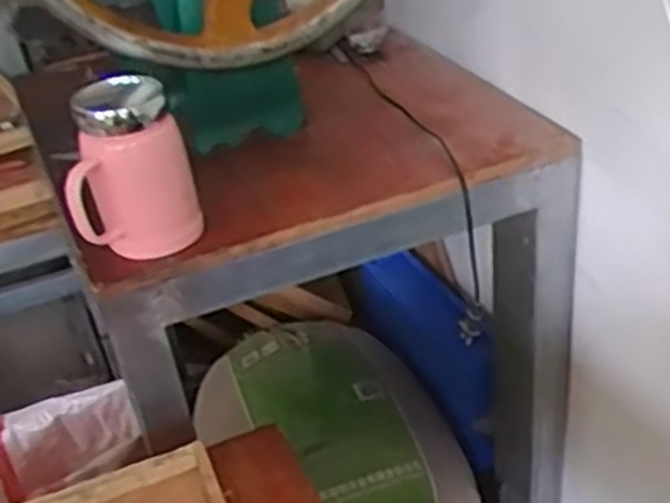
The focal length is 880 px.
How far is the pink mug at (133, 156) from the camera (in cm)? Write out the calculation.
Edge pixels: (133, 73), (134, 261)
Physical size ≈ 16.2 cm
Size in pixels = √((134 - 133)² + (261 - 73)²) = 188 px
Distance = focal length · physical size / size in pixels = 880 · 16.2 / 188 = 75.8 cm
